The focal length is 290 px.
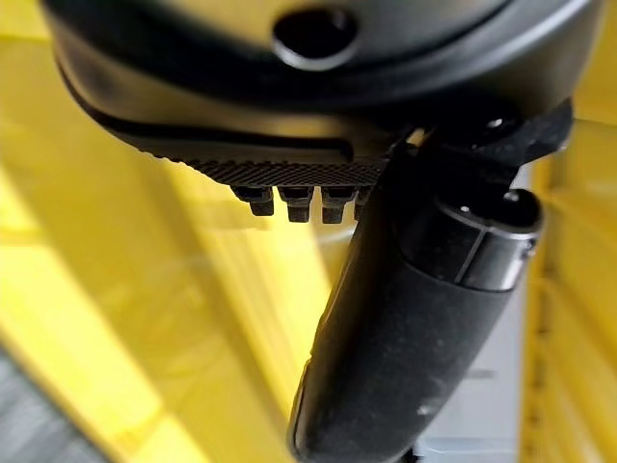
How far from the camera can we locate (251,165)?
75 mm

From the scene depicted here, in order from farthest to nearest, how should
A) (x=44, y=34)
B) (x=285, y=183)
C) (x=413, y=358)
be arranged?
(x=44, y=34)
(x=285, y=183)
(x=413, y=358)

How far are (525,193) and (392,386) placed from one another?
52 millimetres

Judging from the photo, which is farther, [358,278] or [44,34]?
[44,34]

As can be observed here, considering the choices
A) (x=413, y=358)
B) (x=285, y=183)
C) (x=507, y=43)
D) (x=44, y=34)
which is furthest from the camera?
(x=44, y=34)

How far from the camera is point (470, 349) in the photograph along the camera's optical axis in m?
0.065

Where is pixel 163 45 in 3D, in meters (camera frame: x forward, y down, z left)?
(0.045, -0.031, 0.024)

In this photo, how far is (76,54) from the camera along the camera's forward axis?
47mm

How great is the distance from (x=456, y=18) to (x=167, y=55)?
4.4 centimetres

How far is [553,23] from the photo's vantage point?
0.041 metres

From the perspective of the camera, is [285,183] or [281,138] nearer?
[281,138]

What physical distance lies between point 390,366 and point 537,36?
0.066m

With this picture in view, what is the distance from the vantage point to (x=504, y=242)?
0.179 ft

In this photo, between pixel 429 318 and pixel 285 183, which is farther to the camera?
pixel 285 183

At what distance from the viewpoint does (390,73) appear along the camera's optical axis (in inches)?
1.86

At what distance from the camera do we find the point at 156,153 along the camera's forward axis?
2.71 inches

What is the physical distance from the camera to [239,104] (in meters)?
0.051

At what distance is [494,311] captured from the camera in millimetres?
62

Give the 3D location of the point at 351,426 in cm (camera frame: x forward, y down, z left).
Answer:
(7.9, 4.9, -0.8)

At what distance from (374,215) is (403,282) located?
16mm

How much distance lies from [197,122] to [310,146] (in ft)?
0.075

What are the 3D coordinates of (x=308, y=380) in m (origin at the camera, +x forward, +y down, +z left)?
(0.087, 0.040, 0.003)
